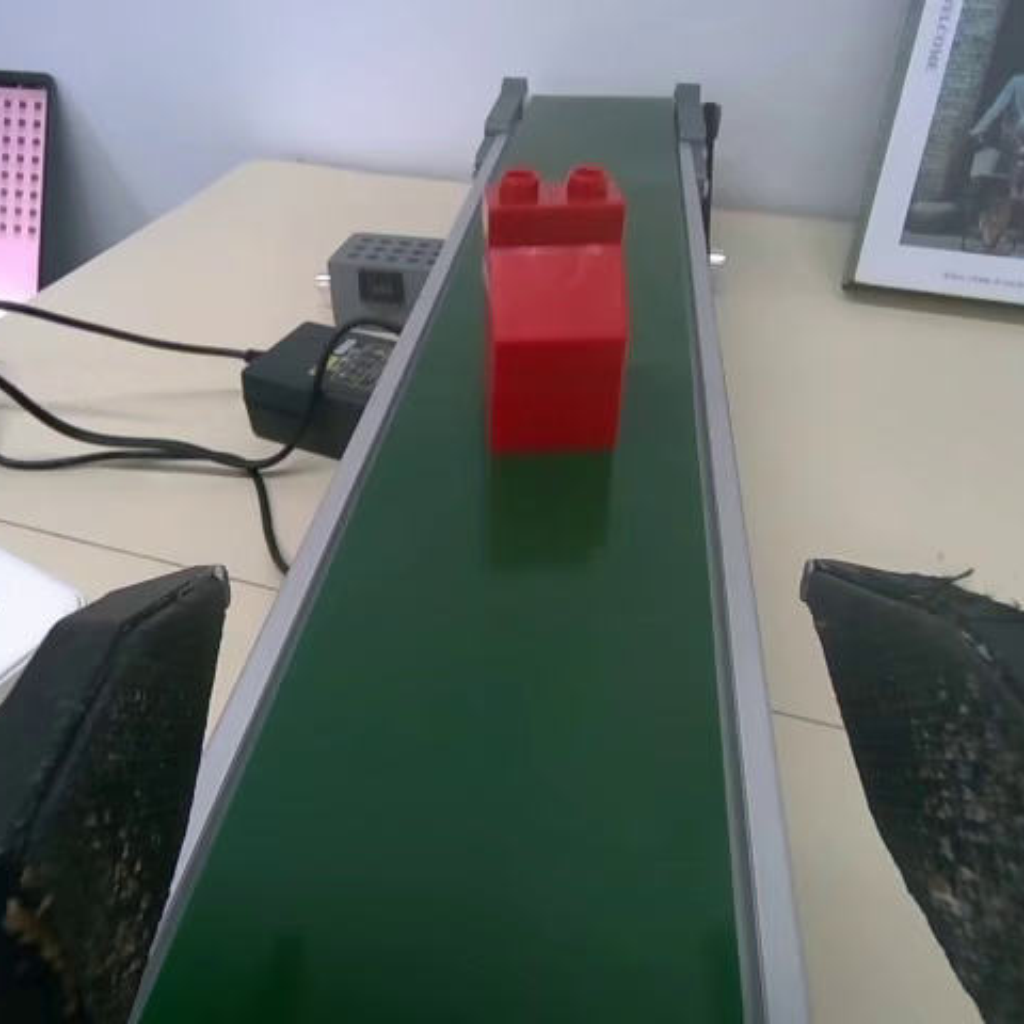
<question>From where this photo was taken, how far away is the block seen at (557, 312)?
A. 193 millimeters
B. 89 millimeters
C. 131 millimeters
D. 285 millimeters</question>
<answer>A. 193 millimeters</answer>
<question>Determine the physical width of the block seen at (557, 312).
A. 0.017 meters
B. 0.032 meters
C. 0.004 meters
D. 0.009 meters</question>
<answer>B. 0.032 meters</answer>
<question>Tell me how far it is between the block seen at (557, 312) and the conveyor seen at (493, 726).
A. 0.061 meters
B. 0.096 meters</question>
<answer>B. 0.096 meters</answer>
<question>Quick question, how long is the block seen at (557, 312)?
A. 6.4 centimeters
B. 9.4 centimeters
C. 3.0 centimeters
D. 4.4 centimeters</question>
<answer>A. 6.4 centimeters</answer>
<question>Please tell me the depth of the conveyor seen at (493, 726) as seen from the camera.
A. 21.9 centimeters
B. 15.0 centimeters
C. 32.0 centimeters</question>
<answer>B. 15.0 centimeters</answer>
